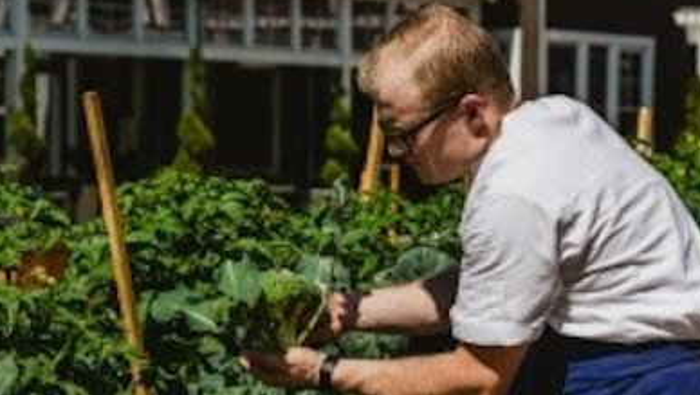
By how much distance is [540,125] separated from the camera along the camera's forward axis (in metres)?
4.27

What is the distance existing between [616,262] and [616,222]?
0.08 m

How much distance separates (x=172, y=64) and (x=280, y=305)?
2789cm

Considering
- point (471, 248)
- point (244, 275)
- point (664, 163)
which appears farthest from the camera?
point (664, 163)

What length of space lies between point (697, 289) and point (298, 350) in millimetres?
794

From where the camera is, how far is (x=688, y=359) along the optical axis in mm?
4400

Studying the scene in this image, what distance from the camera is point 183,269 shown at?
671 cm

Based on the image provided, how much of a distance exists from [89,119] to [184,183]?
14.0 inches

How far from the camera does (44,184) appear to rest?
1014 inches

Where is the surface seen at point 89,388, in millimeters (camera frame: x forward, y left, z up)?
(5914, 639, -469)

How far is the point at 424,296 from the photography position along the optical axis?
5029mm

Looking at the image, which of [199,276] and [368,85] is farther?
[199,276]

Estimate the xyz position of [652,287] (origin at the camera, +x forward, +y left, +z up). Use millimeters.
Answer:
(4326, -538, -160)

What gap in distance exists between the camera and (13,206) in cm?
656

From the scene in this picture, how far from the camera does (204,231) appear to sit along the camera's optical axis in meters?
6.89

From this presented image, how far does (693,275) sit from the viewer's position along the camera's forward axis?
14.3ft

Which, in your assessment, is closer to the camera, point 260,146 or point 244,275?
point 244,275

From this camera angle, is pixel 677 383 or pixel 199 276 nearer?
pixel 677 383

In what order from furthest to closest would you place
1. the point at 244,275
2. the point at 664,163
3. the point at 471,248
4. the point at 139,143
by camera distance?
1. the point at 139,143
2. the point at 664,163
3. the point at 244,275
4. the point at 471,248

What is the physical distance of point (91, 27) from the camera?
29.9m

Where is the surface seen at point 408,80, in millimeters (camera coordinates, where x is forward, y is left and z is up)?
(4214, -102, 205)

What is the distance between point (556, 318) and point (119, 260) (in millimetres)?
2339

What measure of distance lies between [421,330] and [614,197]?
90 cm
